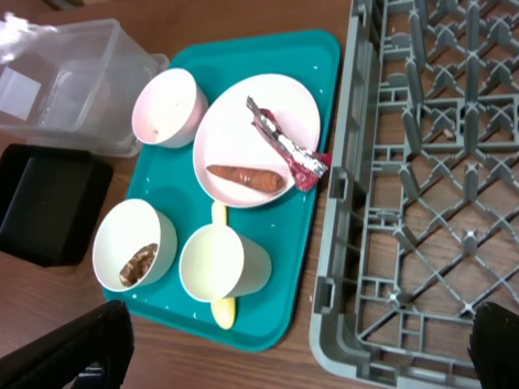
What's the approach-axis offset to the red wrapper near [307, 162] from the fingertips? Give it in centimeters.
Roughly 30.4 centimeters.
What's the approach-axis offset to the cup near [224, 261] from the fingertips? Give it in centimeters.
Roughly 23.3 centimeters.
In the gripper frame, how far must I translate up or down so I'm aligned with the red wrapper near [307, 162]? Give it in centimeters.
Down: 6.8 centimeters.
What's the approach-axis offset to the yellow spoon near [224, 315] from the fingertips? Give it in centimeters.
Roughly 24.5 centimeters.
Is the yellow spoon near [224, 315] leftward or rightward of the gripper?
Left.
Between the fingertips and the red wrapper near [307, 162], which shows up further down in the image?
The fingertips.
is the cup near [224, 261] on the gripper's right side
No.
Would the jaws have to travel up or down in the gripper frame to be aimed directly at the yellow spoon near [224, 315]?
Down.
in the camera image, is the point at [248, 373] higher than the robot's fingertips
No.
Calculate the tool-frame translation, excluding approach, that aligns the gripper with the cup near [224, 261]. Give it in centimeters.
Left: 8.1 centimeters; down: 15.1 centimeters.
